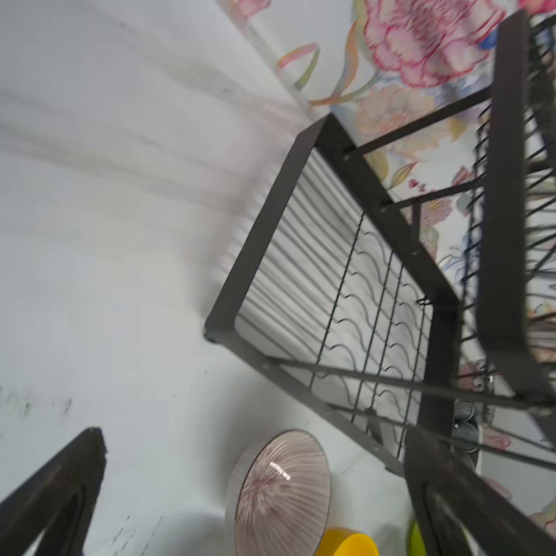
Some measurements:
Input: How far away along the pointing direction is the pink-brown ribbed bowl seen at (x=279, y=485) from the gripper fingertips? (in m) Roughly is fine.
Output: 0.13 m
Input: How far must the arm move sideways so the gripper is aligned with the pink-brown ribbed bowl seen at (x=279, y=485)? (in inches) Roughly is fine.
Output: 1 in right
